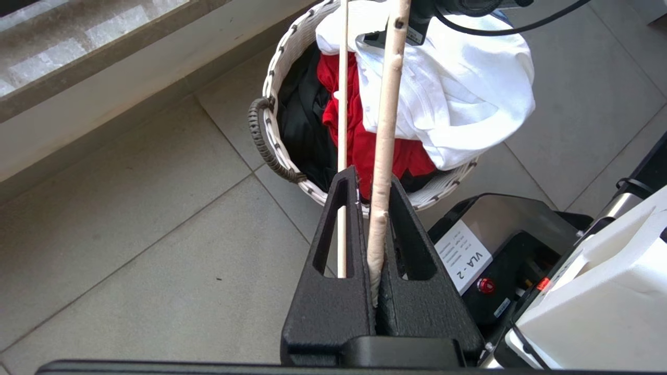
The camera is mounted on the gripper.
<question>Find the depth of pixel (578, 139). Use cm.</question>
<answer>100.8 cm</answer>
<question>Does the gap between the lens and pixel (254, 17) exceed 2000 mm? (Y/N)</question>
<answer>N</answer>
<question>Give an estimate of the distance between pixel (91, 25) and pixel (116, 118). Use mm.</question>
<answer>206 mm</answer>
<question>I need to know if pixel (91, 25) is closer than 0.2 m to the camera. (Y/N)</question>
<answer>N</answer>
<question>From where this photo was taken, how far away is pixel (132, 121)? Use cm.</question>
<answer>71.8 cm</answer>
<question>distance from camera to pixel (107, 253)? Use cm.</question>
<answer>70.6 cm</answer>
